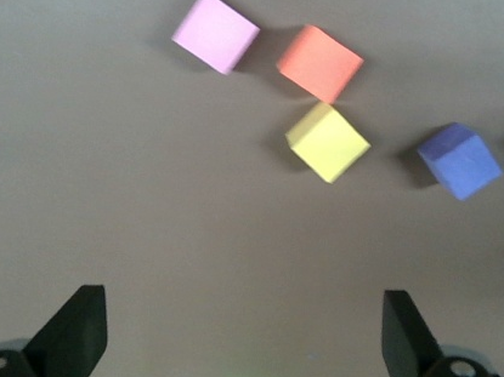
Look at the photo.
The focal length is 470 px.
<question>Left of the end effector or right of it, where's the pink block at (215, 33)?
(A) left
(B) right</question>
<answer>A</answer>
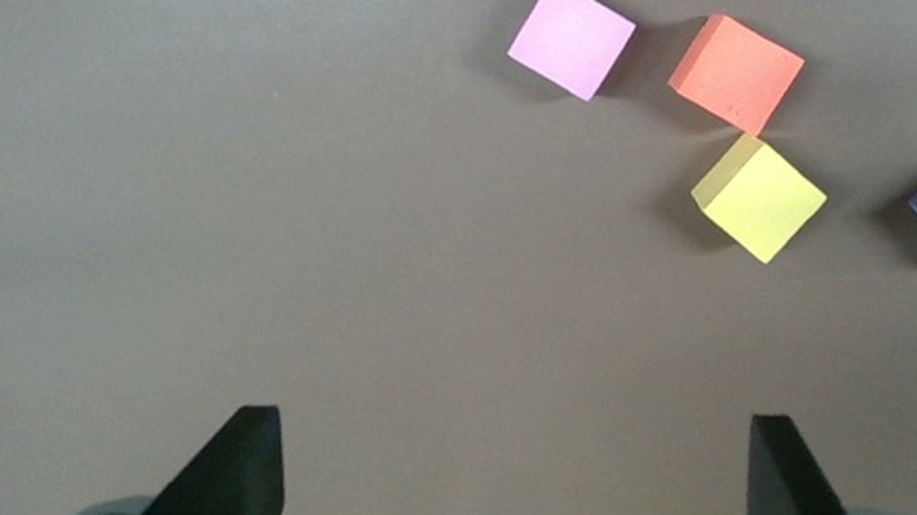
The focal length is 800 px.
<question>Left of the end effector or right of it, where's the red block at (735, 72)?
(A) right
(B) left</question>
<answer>A</answer>
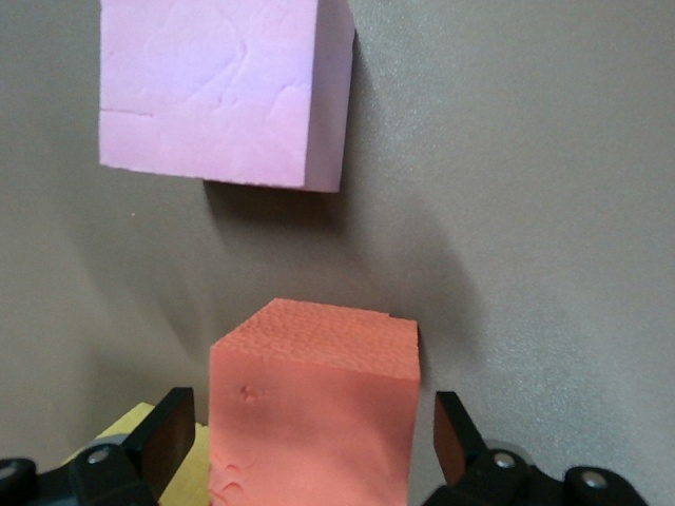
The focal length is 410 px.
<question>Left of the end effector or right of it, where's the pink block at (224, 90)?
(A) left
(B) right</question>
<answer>A</answer>
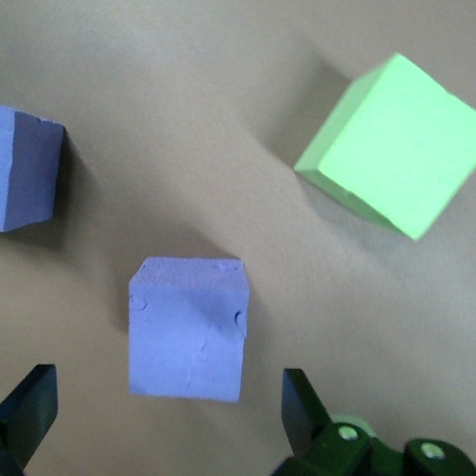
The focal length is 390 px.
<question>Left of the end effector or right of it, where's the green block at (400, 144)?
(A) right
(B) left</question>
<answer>A</answer>
